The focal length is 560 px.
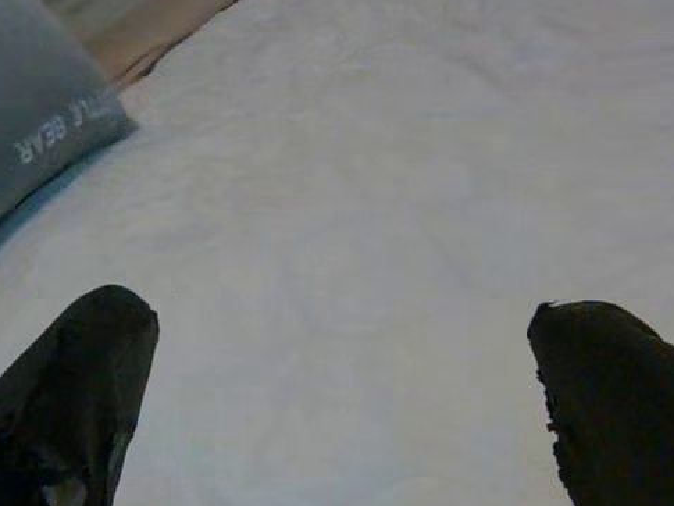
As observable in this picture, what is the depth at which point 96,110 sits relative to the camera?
611mm

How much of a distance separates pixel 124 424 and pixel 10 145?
0.532 metres

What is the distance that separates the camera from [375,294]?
1.257 ft

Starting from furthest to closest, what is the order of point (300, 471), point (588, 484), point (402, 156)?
point (402, 156) → point (300, 471) → point (588, 484)

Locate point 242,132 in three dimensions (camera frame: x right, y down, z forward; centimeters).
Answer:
(-9.9, -12.6, 58.8)

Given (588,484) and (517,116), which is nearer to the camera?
(588,484)

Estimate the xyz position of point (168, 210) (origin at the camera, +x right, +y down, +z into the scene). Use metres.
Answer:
(-0.152, -0.038, 0.502)

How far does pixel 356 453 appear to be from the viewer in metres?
0.299

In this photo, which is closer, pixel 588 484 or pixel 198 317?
pixel 588 484

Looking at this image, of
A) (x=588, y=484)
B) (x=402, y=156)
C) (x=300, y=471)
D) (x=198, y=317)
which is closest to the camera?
(x=588, y=484)

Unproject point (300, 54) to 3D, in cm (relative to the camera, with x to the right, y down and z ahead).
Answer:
(-4.6, -25.1, 71.7)

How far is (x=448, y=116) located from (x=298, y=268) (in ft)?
0.758

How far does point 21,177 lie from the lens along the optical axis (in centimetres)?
53.4

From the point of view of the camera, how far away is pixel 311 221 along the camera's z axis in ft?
1.487

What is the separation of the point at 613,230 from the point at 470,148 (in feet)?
0.482

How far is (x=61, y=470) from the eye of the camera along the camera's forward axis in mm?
61

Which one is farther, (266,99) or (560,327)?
(266,99)

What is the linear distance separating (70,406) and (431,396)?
27.3 centimetres

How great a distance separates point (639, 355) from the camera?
7.9cm

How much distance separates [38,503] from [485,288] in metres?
0.337

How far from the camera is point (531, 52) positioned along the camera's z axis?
0.605 meters

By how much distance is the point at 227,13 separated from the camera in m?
0.918

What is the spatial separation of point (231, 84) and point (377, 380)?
483 mm
